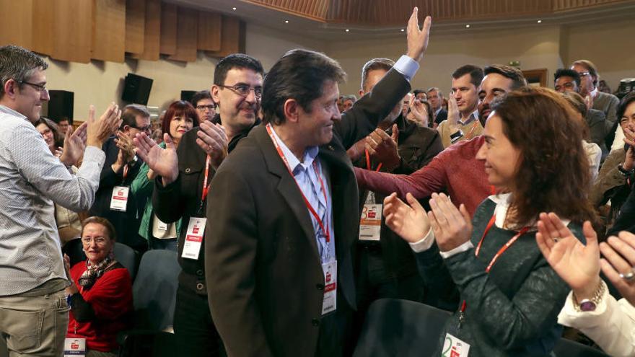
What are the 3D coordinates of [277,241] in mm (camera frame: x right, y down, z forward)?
(-107, 167, 1601)

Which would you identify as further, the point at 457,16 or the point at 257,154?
the point at 457,16

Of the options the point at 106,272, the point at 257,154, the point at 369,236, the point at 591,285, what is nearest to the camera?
the point at 591,285

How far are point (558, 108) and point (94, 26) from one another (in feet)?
25.2

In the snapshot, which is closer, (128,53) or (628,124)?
(628,124)

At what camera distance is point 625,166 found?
9.42 ft

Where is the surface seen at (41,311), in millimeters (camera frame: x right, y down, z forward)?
(-1003, 483, 2188)

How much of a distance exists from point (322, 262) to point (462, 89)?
89.2 inches

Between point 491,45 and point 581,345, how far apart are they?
9.25 m

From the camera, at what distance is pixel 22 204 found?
218 cm

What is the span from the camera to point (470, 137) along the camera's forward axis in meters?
3.14

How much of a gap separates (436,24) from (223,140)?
8.61 metres

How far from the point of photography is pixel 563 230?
129 cm

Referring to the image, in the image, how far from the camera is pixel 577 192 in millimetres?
1473

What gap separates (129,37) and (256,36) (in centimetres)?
244

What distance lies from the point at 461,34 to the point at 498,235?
31.0 ft

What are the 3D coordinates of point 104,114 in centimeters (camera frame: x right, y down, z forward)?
(-86, -26, 244)

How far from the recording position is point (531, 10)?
917 centimetres

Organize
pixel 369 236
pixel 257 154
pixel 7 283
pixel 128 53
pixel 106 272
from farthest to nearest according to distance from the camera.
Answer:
pixel 128 53
pixel 106 272
pixel 369 236
pixel 7 283
pixel 257 154

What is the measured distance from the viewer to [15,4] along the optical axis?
23.7ft

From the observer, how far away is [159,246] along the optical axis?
12.0 feet

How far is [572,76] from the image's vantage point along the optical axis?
4.67m

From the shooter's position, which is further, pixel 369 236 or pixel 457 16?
pixel 457 16
